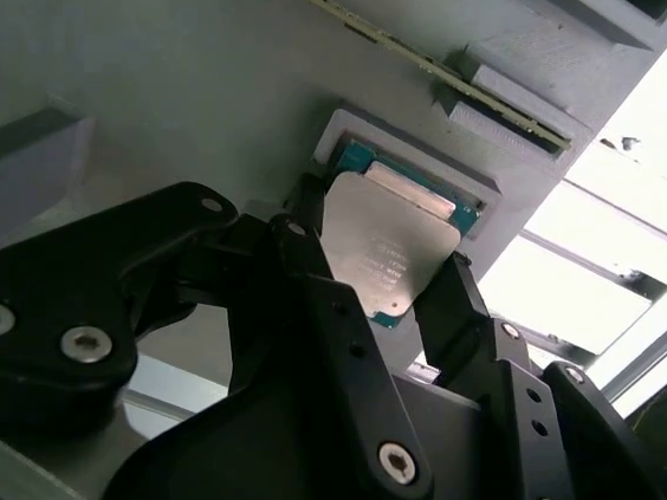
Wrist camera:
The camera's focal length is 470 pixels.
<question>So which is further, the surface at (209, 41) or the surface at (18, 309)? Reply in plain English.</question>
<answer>Comparing the surface at (18, 309) and the surface at (209, 41), the more distant object is the surface at (209, 41).</answer>
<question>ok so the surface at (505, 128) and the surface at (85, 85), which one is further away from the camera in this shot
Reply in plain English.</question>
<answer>For the surface at (505, 128) versus the surface at (85, 85), the deeper object is the surface at (85, 85).</answer>
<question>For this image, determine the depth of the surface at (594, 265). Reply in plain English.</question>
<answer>The estimated depth of the surface at (594, 265) from the camera is 17.3 centimetres.</answer>
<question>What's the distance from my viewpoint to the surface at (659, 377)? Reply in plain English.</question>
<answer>The depth of the surface at (659, 377) is 19.4 centimetres.</answer>
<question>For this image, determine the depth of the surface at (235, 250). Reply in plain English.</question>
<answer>Relative to the camera, the surface at (235, 250) sits at a depth of 10.5 centimetres.</answer>
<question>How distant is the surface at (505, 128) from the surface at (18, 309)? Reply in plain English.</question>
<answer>The surface at (18, 309) and the surface at (505, 128) are 11.1 centimetres apart.</answer>
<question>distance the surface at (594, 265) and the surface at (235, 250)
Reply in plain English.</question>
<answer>From the surface at (594, 265) to the surface at (235, 250) it is 13.8 centimetres.</answer>
